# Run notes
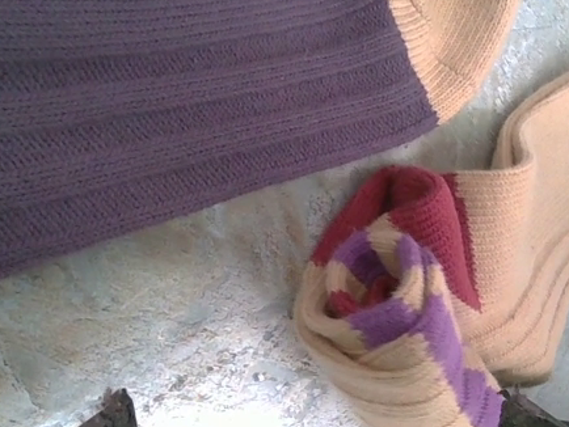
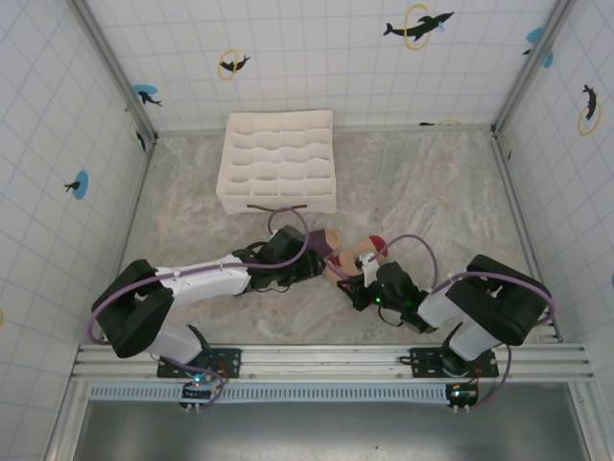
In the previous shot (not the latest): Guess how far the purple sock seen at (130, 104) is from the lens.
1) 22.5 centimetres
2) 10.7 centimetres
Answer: 2
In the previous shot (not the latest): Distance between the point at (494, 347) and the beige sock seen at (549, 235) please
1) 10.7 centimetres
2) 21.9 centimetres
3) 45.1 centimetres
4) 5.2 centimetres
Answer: 4
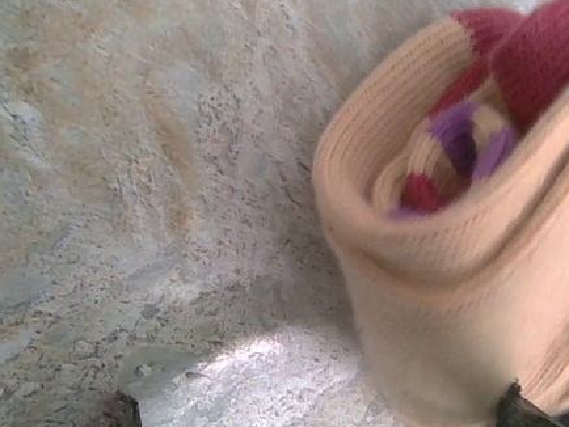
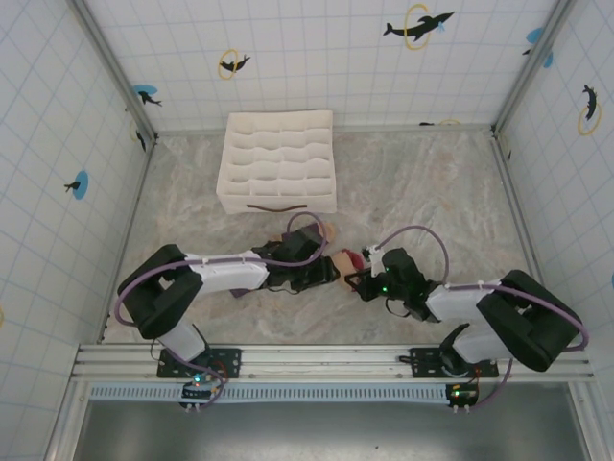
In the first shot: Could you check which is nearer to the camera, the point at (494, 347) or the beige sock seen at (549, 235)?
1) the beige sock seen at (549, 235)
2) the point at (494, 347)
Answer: 2
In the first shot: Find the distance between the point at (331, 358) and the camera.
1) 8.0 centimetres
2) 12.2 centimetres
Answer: 2
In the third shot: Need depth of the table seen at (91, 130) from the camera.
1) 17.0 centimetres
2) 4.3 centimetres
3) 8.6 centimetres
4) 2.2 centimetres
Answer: 3
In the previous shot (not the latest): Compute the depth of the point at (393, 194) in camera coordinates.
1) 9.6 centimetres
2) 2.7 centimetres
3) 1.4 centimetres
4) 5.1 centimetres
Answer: 1
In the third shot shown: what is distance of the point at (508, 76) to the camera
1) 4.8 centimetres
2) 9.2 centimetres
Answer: 2
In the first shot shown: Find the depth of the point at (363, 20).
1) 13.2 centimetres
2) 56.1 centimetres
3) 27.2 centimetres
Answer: 1
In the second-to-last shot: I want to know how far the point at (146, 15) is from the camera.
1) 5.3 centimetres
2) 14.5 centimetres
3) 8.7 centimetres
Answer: 3
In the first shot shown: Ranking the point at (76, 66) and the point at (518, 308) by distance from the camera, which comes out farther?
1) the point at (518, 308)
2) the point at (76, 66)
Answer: 1
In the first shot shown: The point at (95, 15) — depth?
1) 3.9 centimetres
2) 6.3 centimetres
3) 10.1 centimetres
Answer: 3
